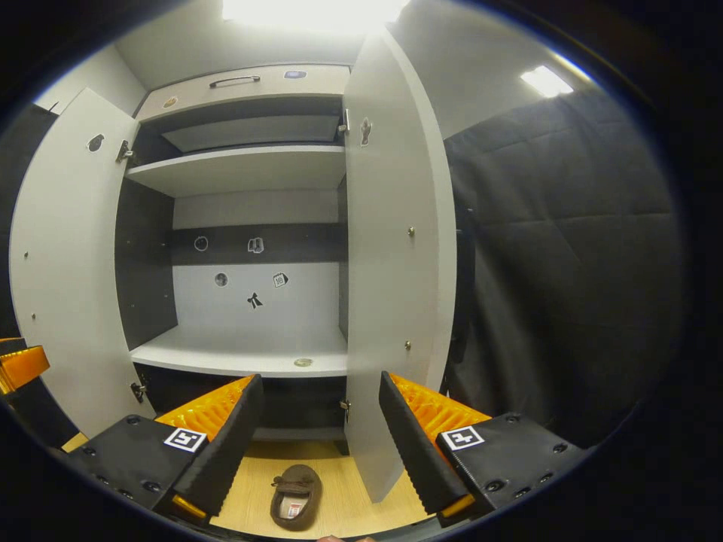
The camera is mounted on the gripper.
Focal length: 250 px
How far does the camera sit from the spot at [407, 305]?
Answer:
7.5 inches
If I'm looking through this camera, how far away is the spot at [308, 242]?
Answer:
25.6 inches
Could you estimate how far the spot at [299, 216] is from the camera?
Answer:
25.2 inches
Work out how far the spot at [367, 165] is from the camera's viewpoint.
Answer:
11.1 inches
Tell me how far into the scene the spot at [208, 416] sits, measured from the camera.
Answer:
3.0 inches
